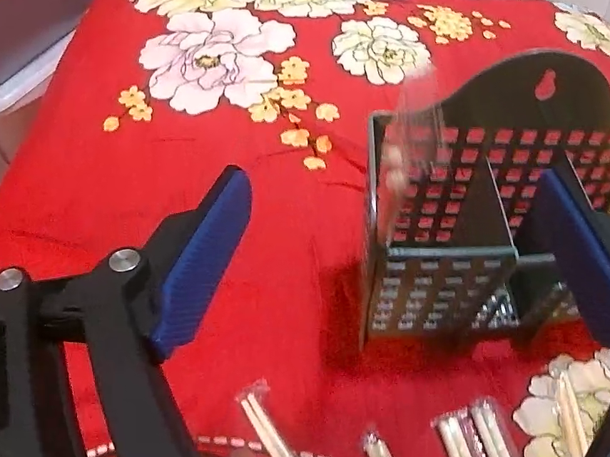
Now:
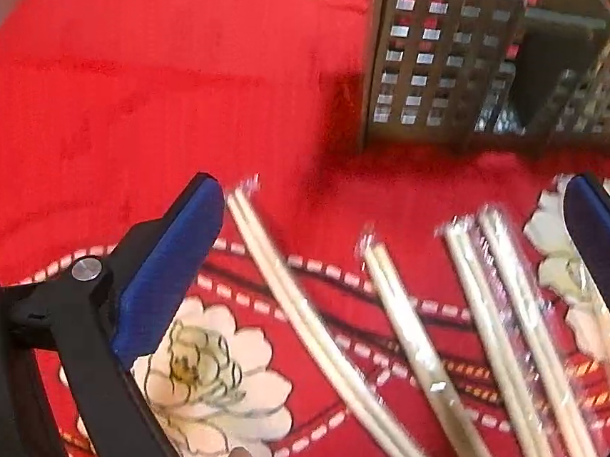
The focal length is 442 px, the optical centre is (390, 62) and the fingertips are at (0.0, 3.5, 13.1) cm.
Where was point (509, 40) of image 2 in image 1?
[500, 279]
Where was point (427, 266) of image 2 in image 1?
[423, 454]
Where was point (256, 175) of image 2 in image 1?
[265, 380]
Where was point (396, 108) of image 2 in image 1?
[394, 318]
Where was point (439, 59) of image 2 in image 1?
[434, 289]
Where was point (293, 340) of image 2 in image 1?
out of view
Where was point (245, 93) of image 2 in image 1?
[247, 299]
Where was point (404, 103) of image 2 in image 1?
[401, 315]
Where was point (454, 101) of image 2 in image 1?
[449, 313]
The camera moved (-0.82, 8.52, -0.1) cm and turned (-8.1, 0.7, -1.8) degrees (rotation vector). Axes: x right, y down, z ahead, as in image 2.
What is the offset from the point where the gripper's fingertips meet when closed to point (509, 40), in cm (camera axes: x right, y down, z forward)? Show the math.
Same point in image 1: (500, 279)
Lens distortion: too large to triangulate
Depth by eye ≈ 19.4 cm
Right of the camera ≈ 5.4 cm
Down from the camera ≈ -1.0 cm
Offset = (right, down, depth) − fingertips = (5.4, -1.0, 19.4) − (0.0, 3.5, 13.1) = (5.4, -4.5, 6.3) cm
Is that point where the fingertips would close? no
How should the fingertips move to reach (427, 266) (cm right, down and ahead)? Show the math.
Same point in image 1: (423, 454)
Lens distortion: too large to triangulate
Depth by eye ≈ 18.5 cm
Right of the camera ≈ 1.7 cm
Down from the camera ≈ 9.3 cm
Offset = (right, down, depth) − fingertips = (1.7, 9.3, 18.5) − (0.0, 3.5, 13.1) = (1.7, 5.8, 5.4) cm
Is that point where the fingertips would close? no
